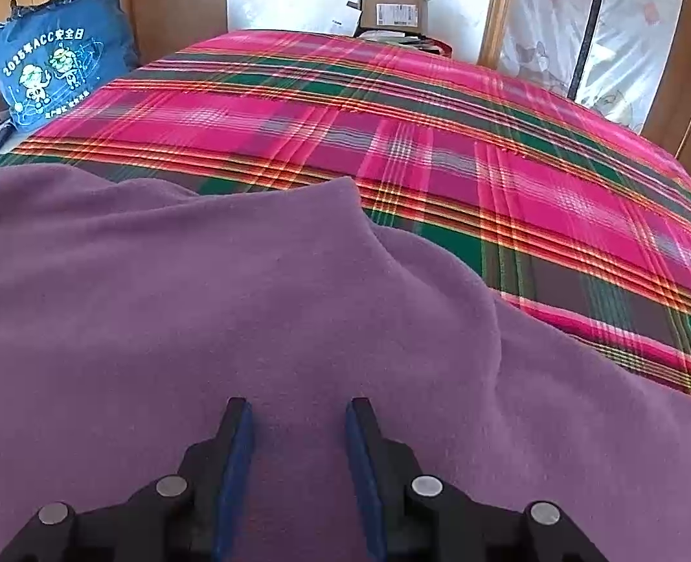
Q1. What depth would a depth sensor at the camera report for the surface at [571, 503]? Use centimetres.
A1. 11.4

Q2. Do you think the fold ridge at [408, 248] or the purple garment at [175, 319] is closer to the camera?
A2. purple garment

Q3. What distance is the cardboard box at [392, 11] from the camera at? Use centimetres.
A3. 118.6

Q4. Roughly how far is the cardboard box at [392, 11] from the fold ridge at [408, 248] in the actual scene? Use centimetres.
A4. 139.0

